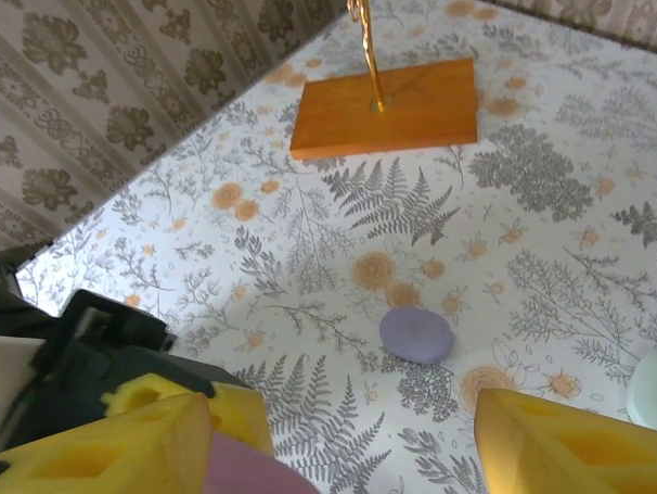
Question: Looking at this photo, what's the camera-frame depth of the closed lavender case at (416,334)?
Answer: approximately 0.337 m

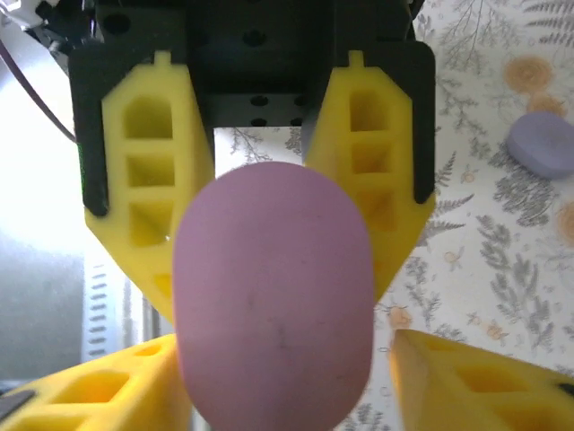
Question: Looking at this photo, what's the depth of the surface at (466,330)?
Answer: approximately 0.270 m

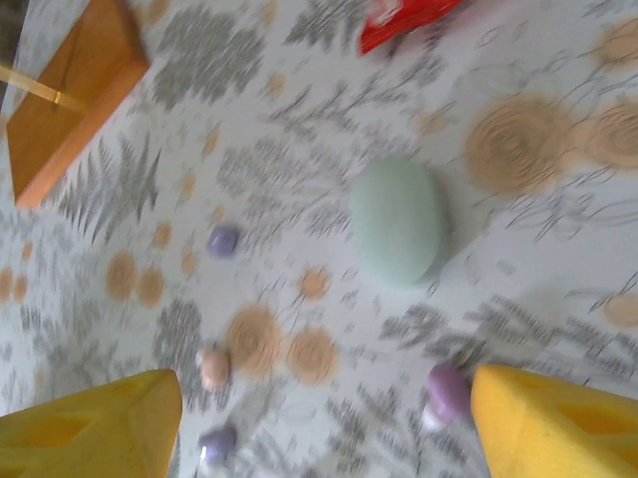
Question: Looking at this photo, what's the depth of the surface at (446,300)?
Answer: approximately 0.177 m

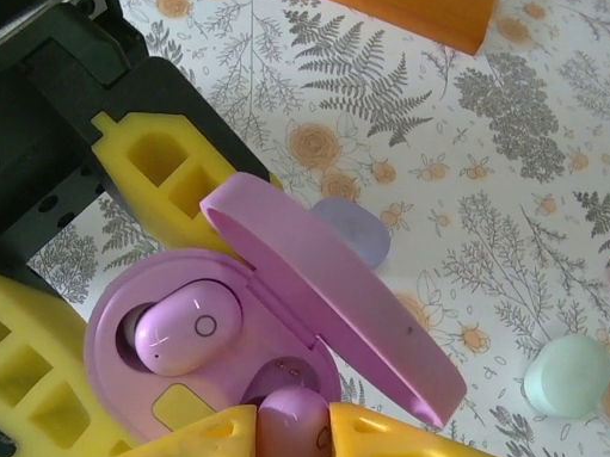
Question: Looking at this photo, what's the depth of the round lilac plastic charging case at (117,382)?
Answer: approximately 0.087 m

